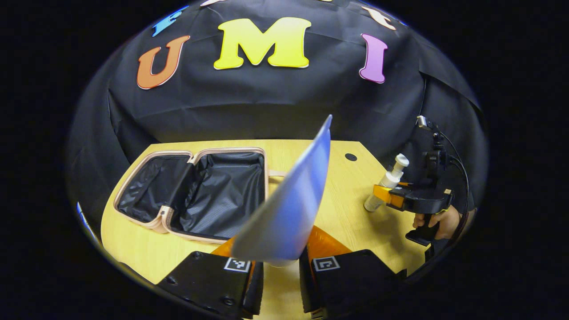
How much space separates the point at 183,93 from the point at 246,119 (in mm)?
303

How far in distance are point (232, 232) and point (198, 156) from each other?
0.269 m

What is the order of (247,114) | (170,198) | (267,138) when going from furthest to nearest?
(267,138) > (247,114) > (170,198)

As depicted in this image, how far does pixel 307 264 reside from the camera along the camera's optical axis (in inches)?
2.68

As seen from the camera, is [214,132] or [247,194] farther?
[214,132]

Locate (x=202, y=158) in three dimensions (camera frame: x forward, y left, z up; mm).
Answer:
(391, 249, 17)

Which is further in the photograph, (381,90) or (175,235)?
(381,90)

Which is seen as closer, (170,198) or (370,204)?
(170,198)

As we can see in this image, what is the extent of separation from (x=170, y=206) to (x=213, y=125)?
0.402m

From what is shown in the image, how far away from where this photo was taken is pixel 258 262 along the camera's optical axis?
7.3cm

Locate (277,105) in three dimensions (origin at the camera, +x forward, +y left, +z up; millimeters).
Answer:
(482, 23, 240)

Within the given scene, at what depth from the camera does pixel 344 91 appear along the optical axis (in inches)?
18.13

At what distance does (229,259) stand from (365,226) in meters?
0.368

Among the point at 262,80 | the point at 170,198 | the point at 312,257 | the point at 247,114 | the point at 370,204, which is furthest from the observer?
the point at 247,114

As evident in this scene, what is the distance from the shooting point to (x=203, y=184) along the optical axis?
13.89 inches

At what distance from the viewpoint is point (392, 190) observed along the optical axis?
23.8cm

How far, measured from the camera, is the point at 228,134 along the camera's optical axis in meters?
0.544

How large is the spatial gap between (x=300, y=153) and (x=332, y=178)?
16.6 cm

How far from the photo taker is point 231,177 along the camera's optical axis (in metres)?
0.390

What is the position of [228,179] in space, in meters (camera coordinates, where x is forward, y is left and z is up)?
(0.383, 0.158, -0.054)

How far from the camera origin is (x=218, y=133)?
534 millimetres

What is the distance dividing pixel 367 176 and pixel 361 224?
8.75 inches

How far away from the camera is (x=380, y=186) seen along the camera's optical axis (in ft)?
0.898
